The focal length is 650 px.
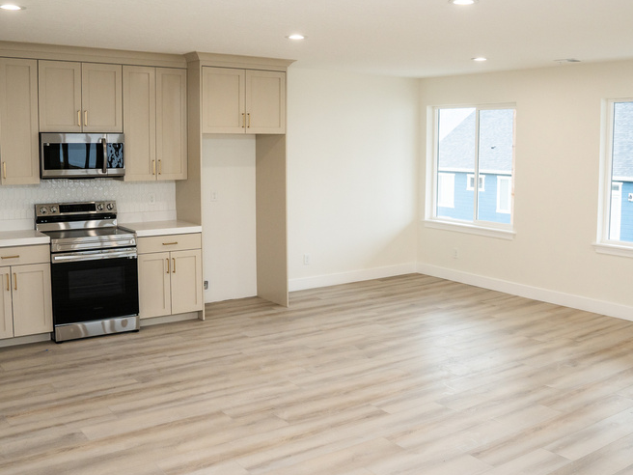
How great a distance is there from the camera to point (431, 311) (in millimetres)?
6428

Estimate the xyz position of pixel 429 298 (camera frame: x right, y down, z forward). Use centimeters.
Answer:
(121, 65, 694)

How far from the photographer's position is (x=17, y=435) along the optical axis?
382 cm

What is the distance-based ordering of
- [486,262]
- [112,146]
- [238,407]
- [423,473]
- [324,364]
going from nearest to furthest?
[423,473]
[238,407]
[324,364]
[112,146]
[486,262]

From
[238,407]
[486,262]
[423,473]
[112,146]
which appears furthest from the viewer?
[486,262]

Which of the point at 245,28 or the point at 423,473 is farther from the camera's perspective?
the point at 245,28

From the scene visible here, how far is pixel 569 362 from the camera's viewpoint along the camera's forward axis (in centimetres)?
491

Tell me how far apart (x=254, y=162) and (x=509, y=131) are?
2856mm

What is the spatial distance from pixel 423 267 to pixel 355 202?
1.35 meters

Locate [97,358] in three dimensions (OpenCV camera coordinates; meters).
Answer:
(-1.68, 0.93, 5.15)

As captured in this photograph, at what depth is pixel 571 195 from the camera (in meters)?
6.45

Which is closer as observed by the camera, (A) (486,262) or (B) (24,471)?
(B) (24,471)

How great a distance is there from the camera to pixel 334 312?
6404mm

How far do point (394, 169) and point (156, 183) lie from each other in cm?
299

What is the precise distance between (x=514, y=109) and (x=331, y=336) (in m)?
3.33

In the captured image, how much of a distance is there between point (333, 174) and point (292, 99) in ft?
3.24

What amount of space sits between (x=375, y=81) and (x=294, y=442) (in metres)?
5.02

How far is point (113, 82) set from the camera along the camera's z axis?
5772 mm

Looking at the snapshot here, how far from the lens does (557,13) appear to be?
3806mm

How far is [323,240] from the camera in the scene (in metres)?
7.50

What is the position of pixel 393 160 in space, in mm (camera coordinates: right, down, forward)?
(951, -951, 7972)

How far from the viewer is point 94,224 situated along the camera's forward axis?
6.00 meters

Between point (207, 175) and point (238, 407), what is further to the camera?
point (207, 175)
